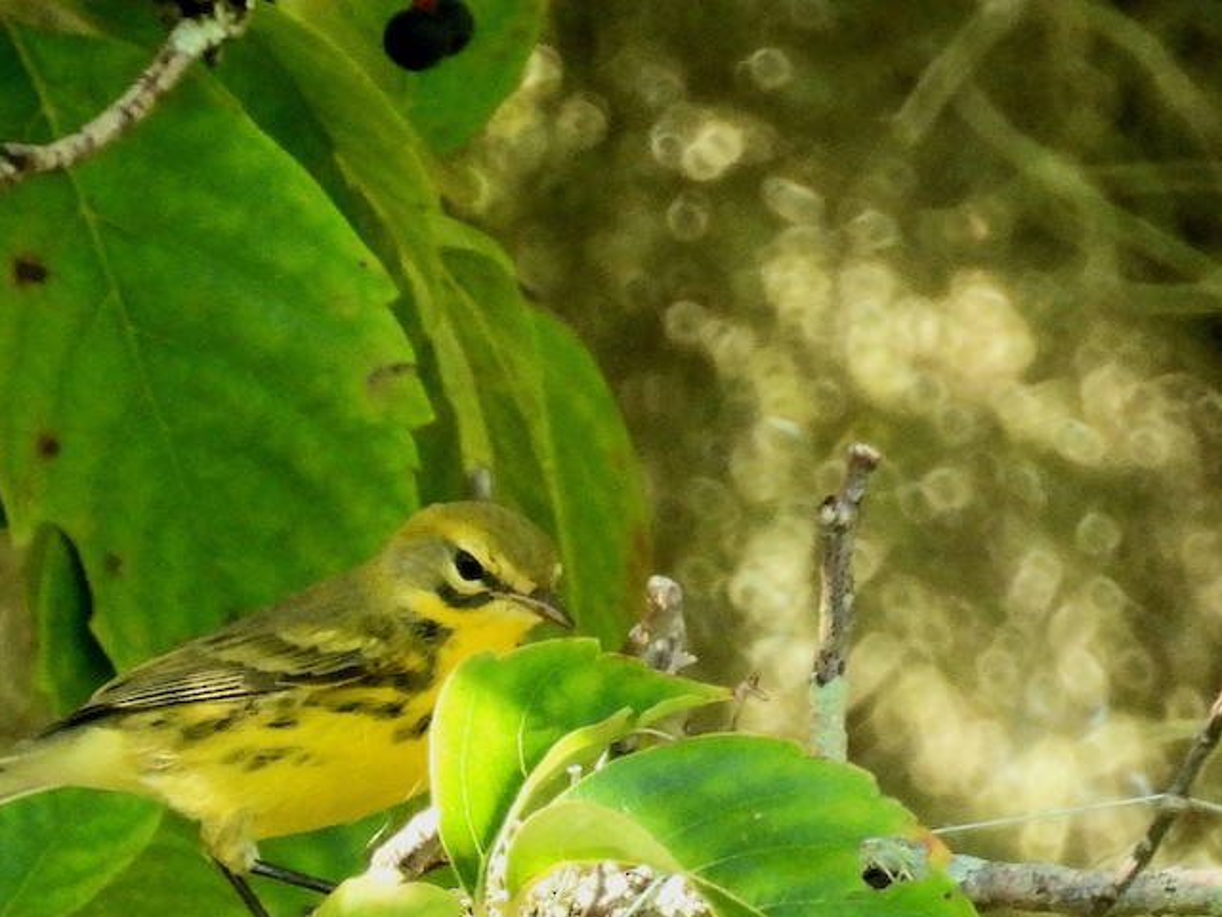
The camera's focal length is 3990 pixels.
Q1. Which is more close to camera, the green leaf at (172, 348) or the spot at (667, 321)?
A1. green leaf at (172, 348)

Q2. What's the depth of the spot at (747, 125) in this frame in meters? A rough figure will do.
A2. 0.89

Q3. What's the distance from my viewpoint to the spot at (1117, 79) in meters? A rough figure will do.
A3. 0.90

